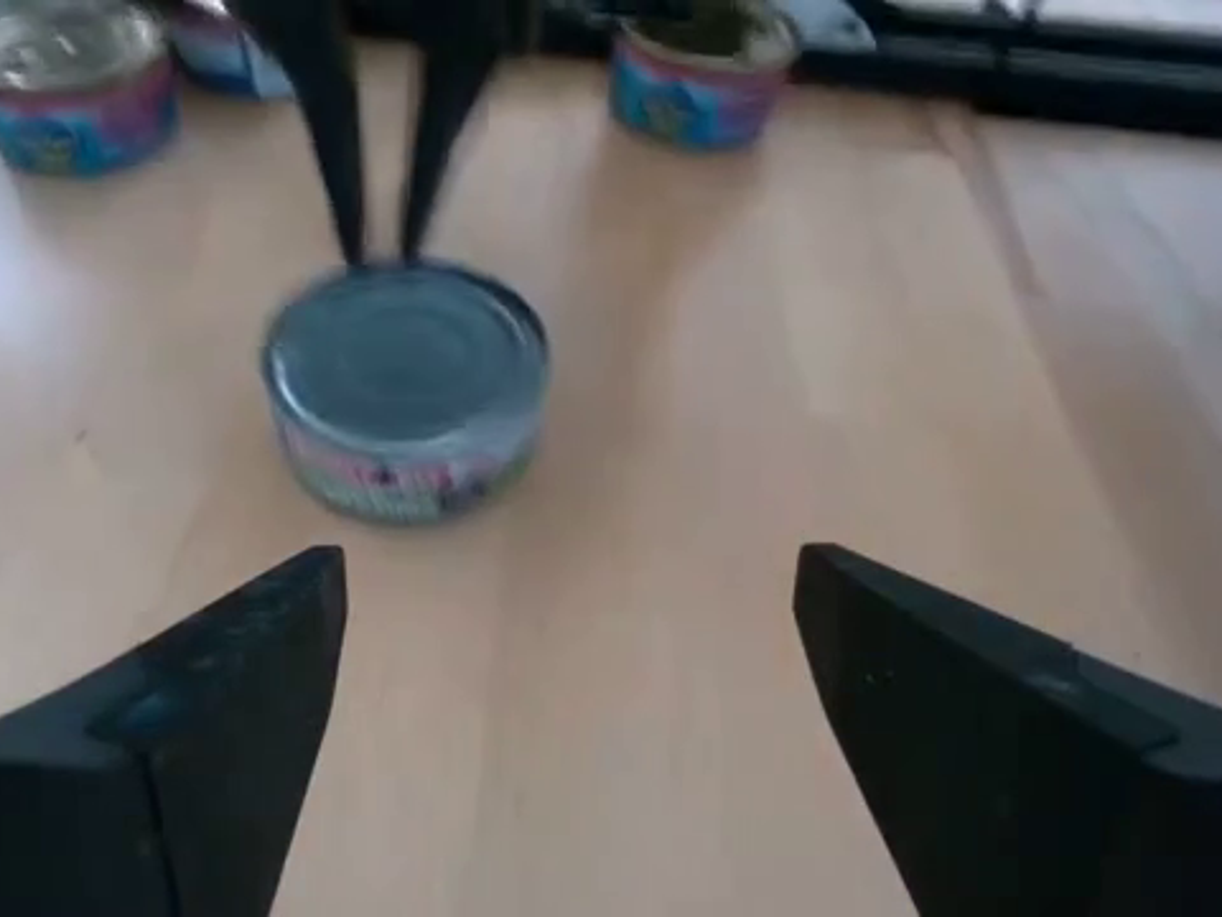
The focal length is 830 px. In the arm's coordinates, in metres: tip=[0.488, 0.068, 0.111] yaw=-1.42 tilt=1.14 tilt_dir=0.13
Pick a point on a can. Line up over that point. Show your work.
Can: at (406, 365)
Spot straight below the gripper: (518, 879)
Offset right in the picture ~ -0.033 m
Offset up in the picture ~ 0.123 m
Picture right, in the arm's axes = (cos(yaw), sin(yaw)) = (cos(-1.42), sin(-1.42)) = (0.150, -0.989)
Picture up, in the arm's axes = (-sin(yaw), cos(yaw)) = (0.989, 0.150)
Move = offset right * picture right + offset up * picture up = -0.033 * (0.150, -0.989) + 0.123 * (0.989, 0.150) = (0.117, 0.051) m
Target = tip + move = (0.488, 0.068) + (0.117, 0.051) = (0.605, 0.119) m
Distance to move = sqrt(0.117**2 + 0.051**2) = 0.128 m
Lined up already (within 0.02 m)? 0.128 >= 0.02, so no
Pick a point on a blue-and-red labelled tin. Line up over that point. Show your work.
Blue-and-red labelled tin: at (696, 100)
Spot straight below the gripper: (518, 879)
Offset right in the picture ~ 0.085 m
Offset up in the picture ~ 0.318 m
Picture right, in the arm's axes = (cos(yaw), sin(yaw)) = (cos(-1.42), sin(-1.42)) = (0.150, -0.989)
Picture up, in the arm's axes = (-sin(yaw), cos(yaw)) = (0.989, 0.150)
Move = offset right * picture right + offset up * picture up = 0.085 * (0.150, -0.989) + 0.318 * (0.989, 0.150) = (0.327, -0.036) m
Target = tip + move = (0.488, 0.068) + (0.327, -0.036) = (0.815, 0.032) m
Distance to move = sqrt(0.327**2 + (-0.036)**2) = 0.329 m
Lined up already (within 0.02 m)? 0.329 >= 0.02, so no
